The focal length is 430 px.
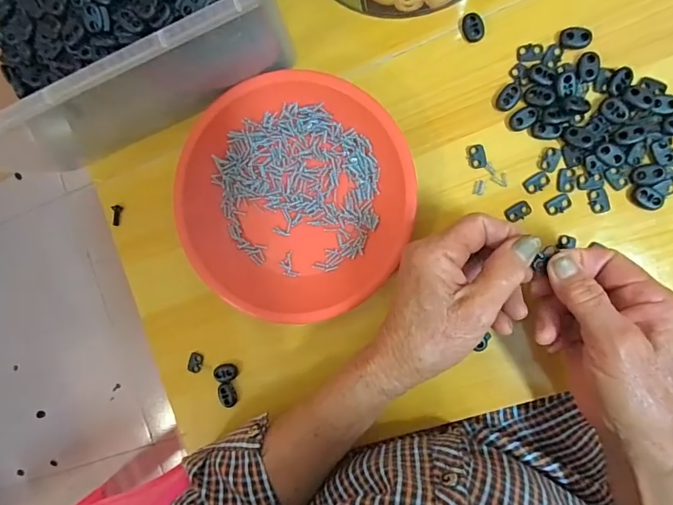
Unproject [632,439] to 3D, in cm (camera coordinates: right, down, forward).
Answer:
(17.0, 10.7, 24.5)

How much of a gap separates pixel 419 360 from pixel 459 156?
169mm

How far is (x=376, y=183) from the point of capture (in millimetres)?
346

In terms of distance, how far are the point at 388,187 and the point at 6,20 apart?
363 millimetres

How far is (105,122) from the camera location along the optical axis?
15.63 inches

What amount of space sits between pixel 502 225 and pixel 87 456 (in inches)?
42.01

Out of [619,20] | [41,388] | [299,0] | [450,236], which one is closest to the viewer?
[450,236]

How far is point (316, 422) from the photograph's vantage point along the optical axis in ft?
0.961

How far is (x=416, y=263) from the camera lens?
0.263m

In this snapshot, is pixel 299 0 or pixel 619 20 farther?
pixel 299 0

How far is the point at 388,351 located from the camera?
0.269 metres

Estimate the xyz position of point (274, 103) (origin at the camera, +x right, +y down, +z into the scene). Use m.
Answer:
(-0.050, -0.122, 0.350)

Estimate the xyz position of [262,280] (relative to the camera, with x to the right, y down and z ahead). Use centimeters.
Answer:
(-6.2, 2.3, 35.9)

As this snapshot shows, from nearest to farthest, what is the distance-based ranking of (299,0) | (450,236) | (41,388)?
(450,236)
(299,0)
(41,388)

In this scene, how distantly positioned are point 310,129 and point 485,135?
141 millimetres

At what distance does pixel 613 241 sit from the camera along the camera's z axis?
1.053 feet

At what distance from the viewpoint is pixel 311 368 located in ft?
1.237

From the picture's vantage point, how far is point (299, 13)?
357 millimetres

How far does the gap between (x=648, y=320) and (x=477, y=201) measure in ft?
0.461

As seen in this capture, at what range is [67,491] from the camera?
3.198ft

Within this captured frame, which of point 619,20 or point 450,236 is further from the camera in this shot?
point 619,20

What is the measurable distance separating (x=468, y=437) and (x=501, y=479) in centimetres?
4.8

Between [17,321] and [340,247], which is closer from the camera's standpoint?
[340,247]
